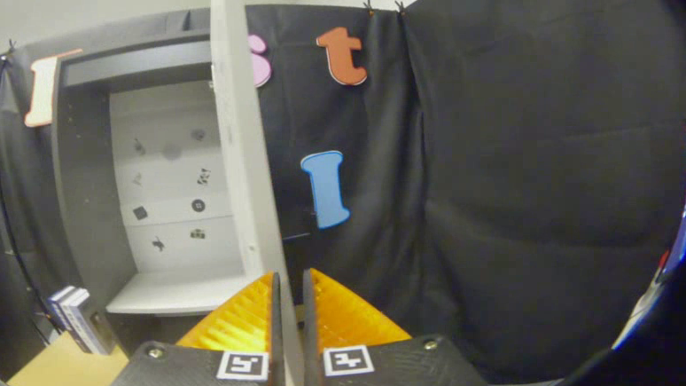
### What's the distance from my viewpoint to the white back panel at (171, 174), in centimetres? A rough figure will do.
The white back panel at (171, 174) sits about 68 centimetres away.

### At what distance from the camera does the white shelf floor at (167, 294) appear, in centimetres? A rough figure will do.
I'd say 53 centimetres.

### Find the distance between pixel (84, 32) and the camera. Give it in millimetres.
I'd say 600 millimetres.

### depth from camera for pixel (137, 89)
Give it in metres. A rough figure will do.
Around 0.61 metres.

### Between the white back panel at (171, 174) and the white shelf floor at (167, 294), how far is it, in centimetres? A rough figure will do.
It comes to 37 centimetres.

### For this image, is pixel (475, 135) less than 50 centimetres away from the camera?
no

